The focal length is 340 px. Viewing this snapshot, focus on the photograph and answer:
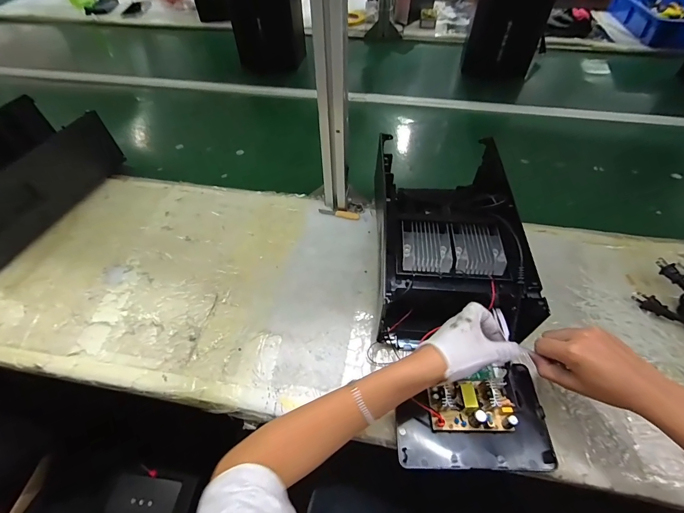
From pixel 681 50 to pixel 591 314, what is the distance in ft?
3.215

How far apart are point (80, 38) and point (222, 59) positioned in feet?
4.623

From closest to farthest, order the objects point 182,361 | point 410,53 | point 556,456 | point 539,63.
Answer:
point 556,456
point 182,361
point 539,63
point 410,53

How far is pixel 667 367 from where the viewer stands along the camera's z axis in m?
0.483

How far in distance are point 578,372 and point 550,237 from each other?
300mm

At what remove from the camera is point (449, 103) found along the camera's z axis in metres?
0.953

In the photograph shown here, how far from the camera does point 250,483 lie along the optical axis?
322 millimetres

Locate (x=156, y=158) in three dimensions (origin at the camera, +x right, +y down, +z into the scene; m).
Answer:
(-0.442, -0.234, 0.809)

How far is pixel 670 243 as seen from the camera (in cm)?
60.3

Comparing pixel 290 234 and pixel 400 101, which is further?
pixel 400 101

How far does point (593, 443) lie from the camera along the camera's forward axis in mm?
431

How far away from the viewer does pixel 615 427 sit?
441 mm

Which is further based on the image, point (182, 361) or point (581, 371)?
point (182, 361)

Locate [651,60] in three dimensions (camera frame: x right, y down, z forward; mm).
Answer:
(919, -581, 1007)

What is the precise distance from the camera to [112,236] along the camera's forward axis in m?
0.659

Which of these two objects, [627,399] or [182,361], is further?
[182,361]

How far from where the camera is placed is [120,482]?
68.0 cm

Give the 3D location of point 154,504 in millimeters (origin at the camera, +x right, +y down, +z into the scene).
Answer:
(-370, 490, 670)

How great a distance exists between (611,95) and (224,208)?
50.42 inches

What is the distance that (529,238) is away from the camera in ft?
1.956

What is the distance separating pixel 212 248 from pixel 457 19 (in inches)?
48.52

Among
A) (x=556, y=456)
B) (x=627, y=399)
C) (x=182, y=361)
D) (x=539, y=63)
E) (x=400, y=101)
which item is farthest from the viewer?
(x=539, y=63)

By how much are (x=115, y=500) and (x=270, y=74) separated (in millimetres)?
1179
